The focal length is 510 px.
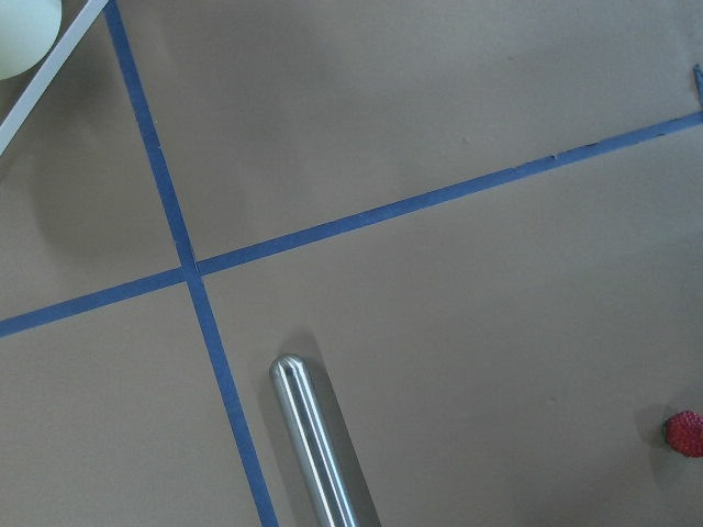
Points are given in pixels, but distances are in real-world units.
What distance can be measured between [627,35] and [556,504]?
346mm

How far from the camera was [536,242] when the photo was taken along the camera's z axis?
36.2cm

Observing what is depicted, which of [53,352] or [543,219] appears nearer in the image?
[53,352]

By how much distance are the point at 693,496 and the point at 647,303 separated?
0.141 m

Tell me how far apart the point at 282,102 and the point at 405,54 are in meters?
0.094

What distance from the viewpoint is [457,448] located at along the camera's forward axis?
0.343 meters

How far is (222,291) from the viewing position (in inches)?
13.08

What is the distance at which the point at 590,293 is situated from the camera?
0.364 metres

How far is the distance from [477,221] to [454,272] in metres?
0.040

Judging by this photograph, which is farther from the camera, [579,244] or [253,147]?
[579,244]

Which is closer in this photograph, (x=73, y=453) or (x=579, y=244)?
(x=73, y=453)

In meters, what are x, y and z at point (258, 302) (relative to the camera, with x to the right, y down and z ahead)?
(-0.061, 0.024, 0.334)

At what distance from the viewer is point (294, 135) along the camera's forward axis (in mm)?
346

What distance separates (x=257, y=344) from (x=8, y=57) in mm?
203

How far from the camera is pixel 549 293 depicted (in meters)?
0.360

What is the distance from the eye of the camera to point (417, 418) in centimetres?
34.2

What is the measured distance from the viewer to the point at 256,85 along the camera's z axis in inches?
13.59

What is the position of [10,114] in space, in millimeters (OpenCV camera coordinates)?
(-212, -94, 315)

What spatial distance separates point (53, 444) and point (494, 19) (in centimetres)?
41.2

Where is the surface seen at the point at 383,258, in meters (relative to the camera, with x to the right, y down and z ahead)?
(0.022, -0.005, 0.347)

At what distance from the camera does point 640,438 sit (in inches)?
14.16
